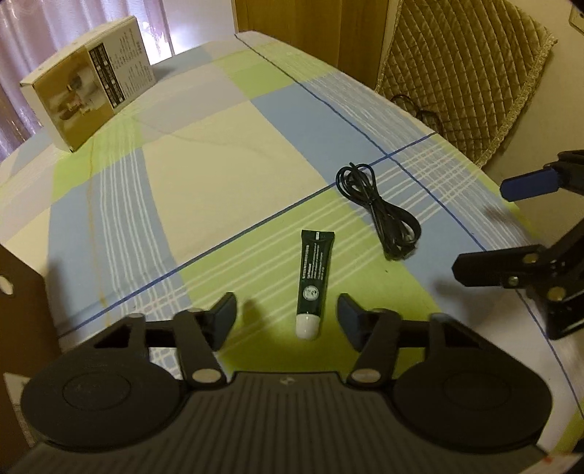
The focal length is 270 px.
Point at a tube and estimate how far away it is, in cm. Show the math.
Location: (317, 244)
Edges: (299, 284), (325, 286)
Apparent span = sqrt((325 - 299)^2 + (286 - 284)^2) = 26 px
Real span ≈ 1.8 cm
Distance = focal length * real span / apparent span = 270 * 1.8 / 26 = 18.7 cm
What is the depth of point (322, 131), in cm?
28.0
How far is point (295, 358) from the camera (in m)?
0.165
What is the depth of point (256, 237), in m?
0.215
